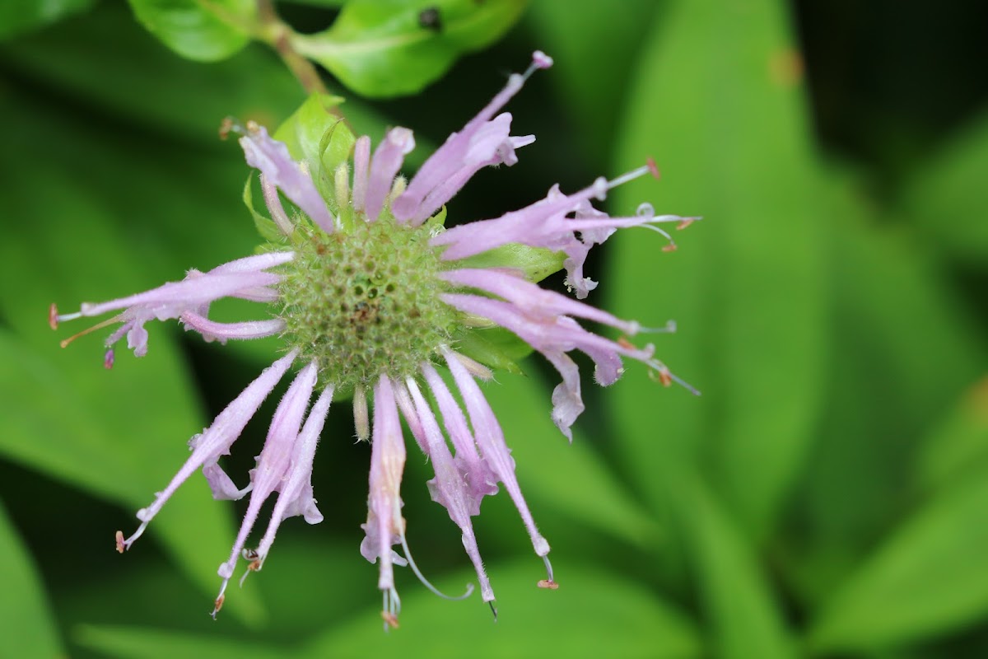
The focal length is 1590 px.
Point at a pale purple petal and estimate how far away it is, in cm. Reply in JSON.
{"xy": [449, 486], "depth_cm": 18.5}
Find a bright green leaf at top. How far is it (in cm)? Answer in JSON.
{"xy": [318, 139], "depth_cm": 19.4}
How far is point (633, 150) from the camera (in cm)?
27.2
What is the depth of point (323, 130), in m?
0.194
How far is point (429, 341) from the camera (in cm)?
19.2
